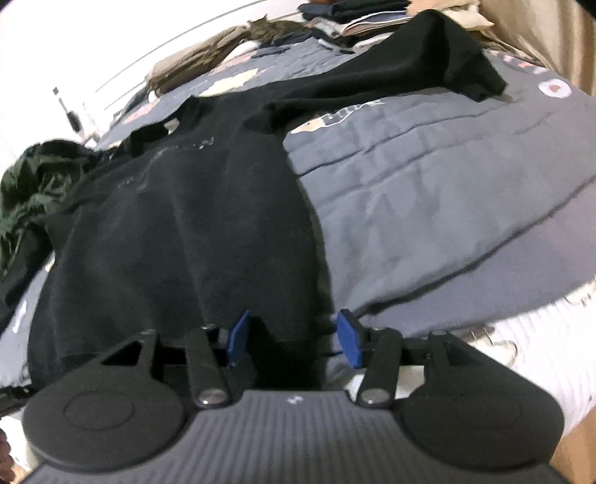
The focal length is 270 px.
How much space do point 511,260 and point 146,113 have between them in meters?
1.410

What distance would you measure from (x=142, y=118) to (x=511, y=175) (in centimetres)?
132.6

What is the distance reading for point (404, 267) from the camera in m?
0.183

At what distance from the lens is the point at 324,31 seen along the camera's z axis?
0.657 m

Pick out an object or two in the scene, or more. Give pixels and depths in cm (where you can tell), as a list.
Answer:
- dark green garment (34,186)
- sweatshirt (179,231)
- quilt (428,209): 20.0 cm

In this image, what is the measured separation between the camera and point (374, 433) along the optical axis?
45 mm

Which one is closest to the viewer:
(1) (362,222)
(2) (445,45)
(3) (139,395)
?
(3) (139,395)

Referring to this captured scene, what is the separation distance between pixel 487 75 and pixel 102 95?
2.179 metres

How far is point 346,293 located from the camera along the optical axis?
189mm

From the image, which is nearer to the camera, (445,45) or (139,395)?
(139,395)

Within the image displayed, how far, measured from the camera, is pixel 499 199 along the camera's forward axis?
18.0 cm

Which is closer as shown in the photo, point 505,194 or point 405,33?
point 505,194

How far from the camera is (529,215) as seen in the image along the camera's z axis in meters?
0.163

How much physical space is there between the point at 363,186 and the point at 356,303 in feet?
0.361

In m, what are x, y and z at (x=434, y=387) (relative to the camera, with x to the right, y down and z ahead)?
(0.035, 0.034, 0.056)

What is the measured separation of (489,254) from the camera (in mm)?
168

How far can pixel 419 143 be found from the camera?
0.249 m

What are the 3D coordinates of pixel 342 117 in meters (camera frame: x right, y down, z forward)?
(0.065, -0.178, 0.340)
